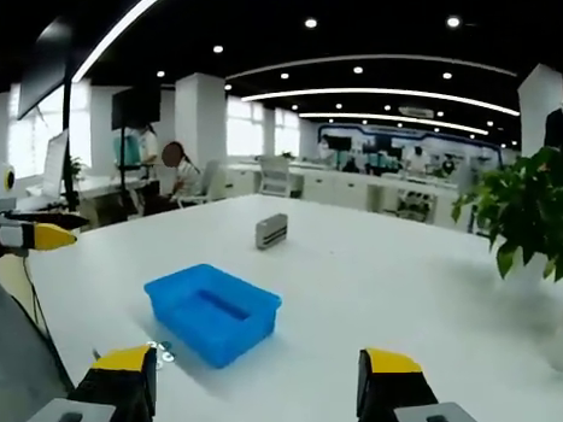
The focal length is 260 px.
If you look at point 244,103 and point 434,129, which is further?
point 244,103

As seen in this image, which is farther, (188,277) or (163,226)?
(163,226)

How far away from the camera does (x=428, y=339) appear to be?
29.8cm

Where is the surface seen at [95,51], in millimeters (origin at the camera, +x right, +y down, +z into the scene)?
(-2164, -2030, 2013)

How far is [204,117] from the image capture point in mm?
3951

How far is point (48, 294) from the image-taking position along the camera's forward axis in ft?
0.997

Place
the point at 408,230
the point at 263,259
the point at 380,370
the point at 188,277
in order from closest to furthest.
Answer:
1. the point at 380,370
2. the point at 188,277
3. the point at 263,259
4. the point at 408,230

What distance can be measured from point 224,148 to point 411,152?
12.502 ft

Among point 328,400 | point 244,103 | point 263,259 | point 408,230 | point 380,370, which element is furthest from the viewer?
point 244,103

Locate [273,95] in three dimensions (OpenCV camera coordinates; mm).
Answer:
(-141, -2588, 5300)

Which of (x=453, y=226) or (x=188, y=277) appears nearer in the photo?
(x=188, y=277)

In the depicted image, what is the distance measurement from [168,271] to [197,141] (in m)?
3.843

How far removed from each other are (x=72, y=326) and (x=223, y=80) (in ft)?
15.537

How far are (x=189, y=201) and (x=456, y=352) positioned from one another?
2326 mm

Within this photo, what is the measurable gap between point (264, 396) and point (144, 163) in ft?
6.422

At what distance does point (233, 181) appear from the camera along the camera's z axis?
146.86 inches

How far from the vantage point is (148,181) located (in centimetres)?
223.6

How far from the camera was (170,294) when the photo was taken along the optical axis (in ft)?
1.143

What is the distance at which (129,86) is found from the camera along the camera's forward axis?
3.666m

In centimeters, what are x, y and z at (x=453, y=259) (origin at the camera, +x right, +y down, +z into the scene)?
(49.4, 12.7, 59.2)

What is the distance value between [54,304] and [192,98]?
13.780ft

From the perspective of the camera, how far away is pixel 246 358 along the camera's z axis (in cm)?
26.7

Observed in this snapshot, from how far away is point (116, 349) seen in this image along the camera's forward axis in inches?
9.39
